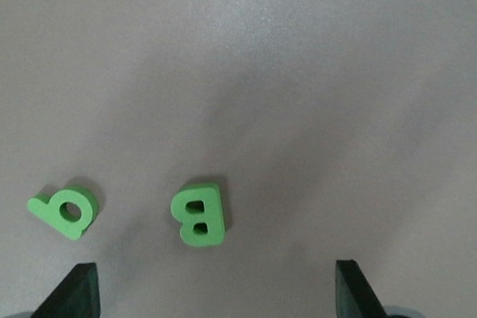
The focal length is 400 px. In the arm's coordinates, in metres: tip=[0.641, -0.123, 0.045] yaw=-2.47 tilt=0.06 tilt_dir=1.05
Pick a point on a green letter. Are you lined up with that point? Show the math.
Green letter: at (196, 203)
Where the gripper would land: (227, 223)
Error right in the picture ≈ -0.016 m
Error up in the picture ≈ 0.009 m
Picture right, in the arm's axes = (cos(yaw), sin(yaw)) = (cos(-2.47), sin(-2.47)) = (-0.783, -0.622)
Picture up, in the arm's axes = (-sin(yaw), cos(yaw)) = (0.622, -0.783)
Move = error right * picture right + error up * picture up = -0.016 * (-0.783, -0.622) + 0.009 * (0.622, -0.783) = (0.018, 0.003) m
Target = tip + move = (0.641, -0.123) + (0.018, 0.003) = (0.659, -0.120) m
Distance to move = sqrt(0.018^2 + 0.003^2) = 0.018 m
Lined up (within 0.02 m)? 0.018 < 0.02, so yes
